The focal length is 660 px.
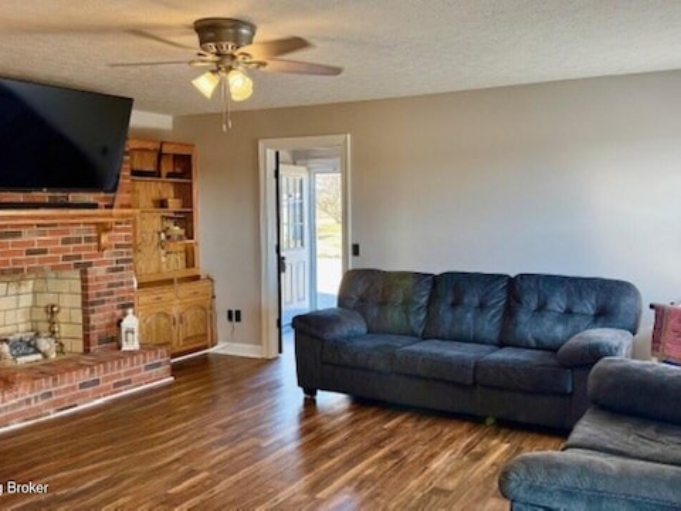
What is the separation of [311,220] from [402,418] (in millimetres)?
3942

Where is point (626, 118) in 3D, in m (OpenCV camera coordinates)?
(2.02, -0.97, 4.61)

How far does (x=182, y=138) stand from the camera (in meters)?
6.68

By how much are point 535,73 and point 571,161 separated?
732mm

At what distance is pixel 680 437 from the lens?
2661 millimetres

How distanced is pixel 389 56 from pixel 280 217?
2685 millimetres

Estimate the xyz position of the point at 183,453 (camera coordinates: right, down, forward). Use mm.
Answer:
(-911, 1152, 3907)

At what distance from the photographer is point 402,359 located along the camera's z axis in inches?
176

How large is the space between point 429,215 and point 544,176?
982 mm

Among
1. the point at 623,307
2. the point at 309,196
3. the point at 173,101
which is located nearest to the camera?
the point at 623,307

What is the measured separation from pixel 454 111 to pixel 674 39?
1.93m

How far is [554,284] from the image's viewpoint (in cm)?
462

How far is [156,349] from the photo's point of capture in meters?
5.53

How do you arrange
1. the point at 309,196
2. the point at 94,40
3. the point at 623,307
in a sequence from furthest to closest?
the point at 309,196
the point at 623,307
the point at 94,40

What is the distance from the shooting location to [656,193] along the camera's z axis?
179 inches

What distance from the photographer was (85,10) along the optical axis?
306 centimetres

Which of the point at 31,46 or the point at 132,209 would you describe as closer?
the point at 31,46

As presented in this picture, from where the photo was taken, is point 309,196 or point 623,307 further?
point 309,196

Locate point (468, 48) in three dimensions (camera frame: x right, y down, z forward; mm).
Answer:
(740, -1189, 3802)

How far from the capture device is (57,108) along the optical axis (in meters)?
4.69

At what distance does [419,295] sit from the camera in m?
5.08

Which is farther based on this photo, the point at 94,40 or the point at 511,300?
the point at 511,300

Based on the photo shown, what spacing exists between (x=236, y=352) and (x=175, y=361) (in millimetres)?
609
